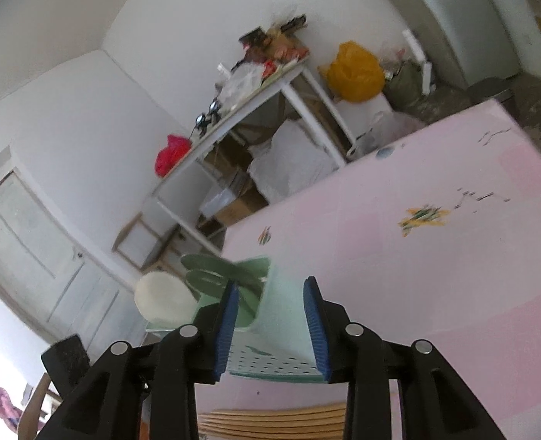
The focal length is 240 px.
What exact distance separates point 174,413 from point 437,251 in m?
0.269

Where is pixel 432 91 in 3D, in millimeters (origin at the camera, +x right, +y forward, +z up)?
(1275, 1346, 1031)

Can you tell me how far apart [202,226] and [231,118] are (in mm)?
1309

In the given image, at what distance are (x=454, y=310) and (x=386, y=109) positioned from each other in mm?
1583

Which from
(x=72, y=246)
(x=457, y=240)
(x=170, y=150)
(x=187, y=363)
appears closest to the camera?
(x=187, y=363)

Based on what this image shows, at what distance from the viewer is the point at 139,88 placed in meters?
2.153

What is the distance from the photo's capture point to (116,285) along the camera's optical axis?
5.470ft

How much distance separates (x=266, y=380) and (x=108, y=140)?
7.645ft

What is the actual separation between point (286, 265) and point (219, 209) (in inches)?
46.78

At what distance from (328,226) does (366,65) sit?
1.484m

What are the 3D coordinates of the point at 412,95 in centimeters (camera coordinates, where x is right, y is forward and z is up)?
(104.1, 134.5, 92.7)

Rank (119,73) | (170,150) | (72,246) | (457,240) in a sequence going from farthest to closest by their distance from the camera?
(119,73) → (72,246) → (170,150) → (457,240)

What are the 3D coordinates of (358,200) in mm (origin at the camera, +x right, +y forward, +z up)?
(145, 371, 32)

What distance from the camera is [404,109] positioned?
141.8 cm

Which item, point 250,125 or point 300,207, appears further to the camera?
point 250,125

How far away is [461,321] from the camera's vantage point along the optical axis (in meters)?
0.145

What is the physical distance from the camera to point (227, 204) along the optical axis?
147.4cm

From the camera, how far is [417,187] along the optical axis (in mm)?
295

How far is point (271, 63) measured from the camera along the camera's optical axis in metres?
1.137

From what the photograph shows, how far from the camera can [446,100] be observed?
1.151m

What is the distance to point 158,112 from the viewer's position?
227.0cm

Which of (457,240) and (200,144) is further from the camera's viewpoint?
(200,144)

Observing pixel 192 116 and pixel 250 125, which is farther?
pixel 192 116
